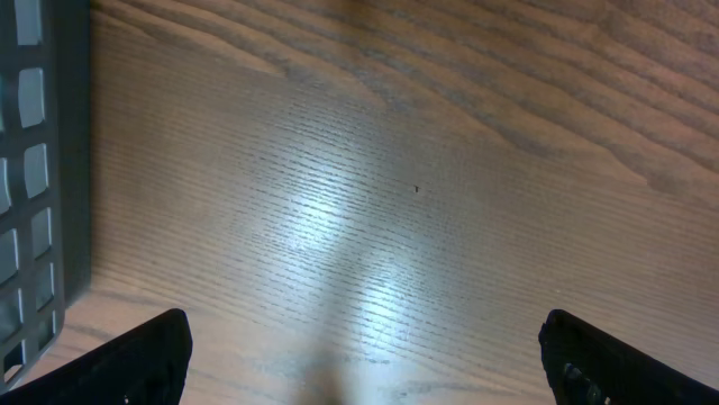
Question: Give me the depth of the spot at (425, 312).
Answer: ~25.9 centimeters

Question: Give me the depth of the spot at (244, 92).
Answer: ~20.9 centimeters

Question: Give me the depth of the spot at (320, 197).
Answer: ~23.1 centimeters

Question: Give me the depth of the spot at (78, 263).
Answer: ~23.6 centimeters

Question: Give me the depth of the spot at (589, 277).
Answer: ~24.0 centimeters

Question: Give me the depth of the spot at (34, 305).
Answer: ~19.7 centimeters

